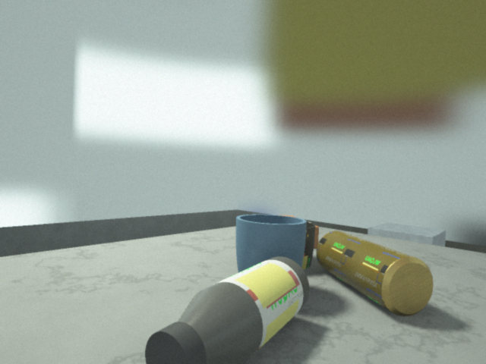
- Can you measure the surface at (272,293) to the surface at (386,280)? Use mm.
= 118
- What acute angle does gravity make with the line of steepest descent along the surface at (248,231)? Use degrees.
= 1
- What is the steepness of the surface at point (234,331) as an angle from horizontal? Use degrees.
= 69
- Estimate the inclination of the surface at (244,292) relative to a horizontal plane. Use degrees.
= 28
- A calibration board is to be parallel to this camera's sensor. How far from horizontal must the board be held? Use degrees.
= 89
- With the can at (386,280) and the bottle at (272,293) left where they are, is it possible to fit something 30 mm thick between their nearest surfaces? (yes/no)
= Yes.
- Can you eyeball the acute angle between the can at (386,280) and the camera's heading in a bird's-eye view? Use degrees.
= 13
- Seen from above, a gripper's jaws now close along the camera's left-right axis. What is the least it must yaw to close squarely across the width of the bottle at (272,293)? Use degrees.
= 32
